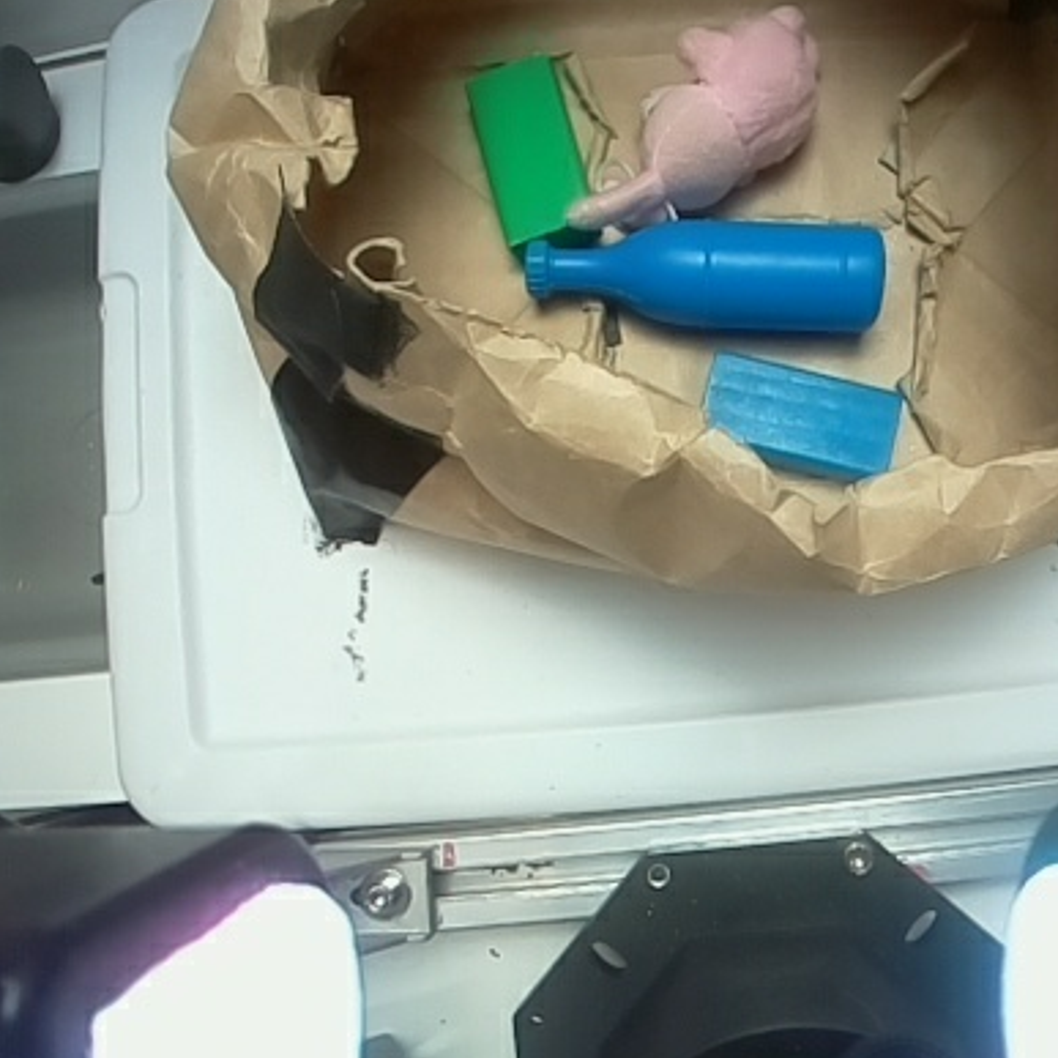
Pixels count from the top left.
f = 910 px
**Question:** To pick up the green block, how wide is it across?
[a] 0.012 metres [b] 0.051 metres [c] 0.032 metres [d] 0.020 metres
**Answer:** c

**Question:** How far off is the green block from whoever took this picture?
[a] 0.298 metres [b] 1.123 metres [c] 0.721 metres [d] 0.463 metres
**Answer:** a

